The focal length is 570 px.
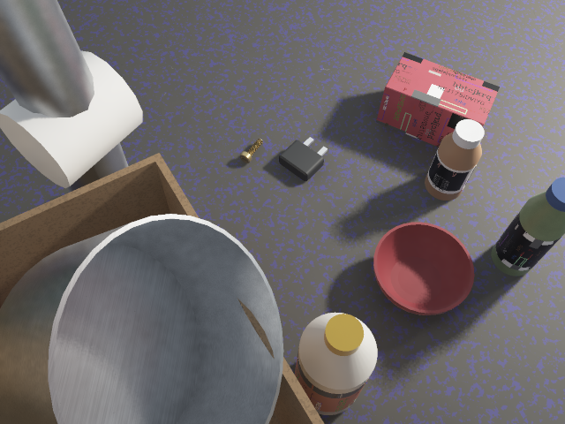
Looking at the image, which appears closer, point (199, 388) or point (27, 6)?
point (27, 6)

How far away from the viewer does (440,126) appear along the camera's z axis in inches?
27.13

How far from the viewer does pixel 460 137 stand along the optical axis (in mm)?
596

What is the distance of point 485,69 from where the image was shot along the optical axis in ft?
2.60

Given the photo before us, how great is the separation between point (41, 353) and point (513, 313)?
489 millimetres

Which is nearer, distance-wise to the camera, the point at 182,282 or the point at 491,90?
the point at 182,282

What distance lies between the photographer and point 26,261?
50.2cm

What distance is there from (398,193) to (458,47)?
0.897ft

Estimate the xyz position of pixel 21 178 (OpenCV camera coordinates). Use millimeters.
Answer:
(-313, -40, 680)

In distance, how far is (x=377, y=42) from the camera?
32.00 inches

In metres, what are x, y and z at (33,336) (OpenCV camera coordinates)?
(-0.134, 0.067, 0.306)

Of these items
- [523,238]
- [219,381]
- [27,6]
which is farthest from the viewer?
[523,238]

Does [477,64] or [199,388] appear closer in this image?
[199,388]

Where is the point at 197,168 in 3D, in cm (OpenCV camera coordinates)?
(-10.4, -5.3, 69.4)

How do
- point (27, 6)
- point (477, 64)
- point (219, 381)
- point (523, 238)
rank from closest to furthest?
1. point (27, 6)
2. point (219, 381)
3. point (523, 238)
4. point (477, 64)

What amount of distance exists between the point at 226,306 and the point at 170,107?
1.257ft

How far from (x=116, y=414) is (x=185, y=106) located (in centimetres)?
44.3

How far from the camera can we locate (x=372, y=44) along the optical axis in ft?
2.66

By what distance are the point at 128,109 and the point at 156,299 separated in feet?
0.55

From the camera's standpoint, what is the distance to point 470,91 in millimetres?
680

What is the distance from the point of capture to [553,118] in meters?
0.75

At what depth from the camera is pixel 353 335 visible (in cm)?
43.8

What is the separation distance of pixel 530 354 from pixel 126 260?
41.9 centimetres
